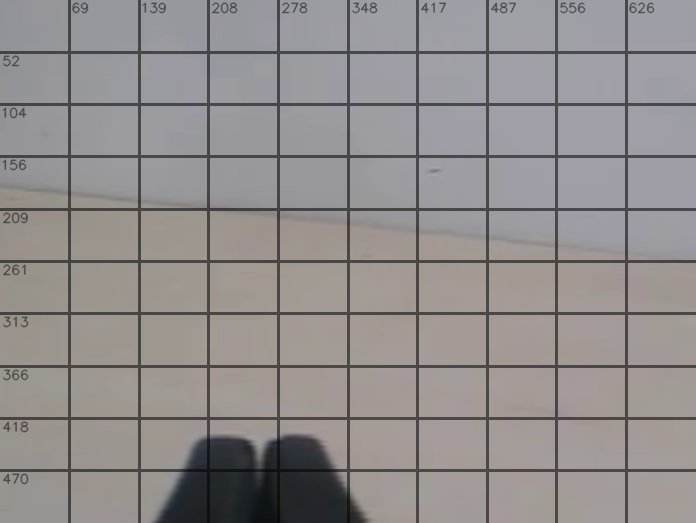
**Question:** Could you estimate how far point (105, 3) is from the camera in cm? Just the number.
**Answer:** 68

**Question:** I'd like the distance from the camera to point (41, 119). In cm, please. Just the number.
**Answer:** 75

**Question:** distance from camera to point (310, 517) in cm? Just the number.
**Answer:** 10

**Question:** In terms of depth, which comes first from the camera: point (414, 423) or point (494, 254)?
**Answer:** point (414, 423)

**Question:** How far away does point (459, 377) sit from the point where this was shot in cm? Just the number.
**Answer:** 60

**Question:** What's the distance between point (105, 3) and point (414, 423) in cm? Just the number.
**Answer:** 33

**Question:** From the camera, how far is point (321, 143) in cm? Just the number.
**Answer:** 71

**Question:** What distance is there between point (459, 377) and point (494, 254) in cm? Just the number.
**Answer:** 12

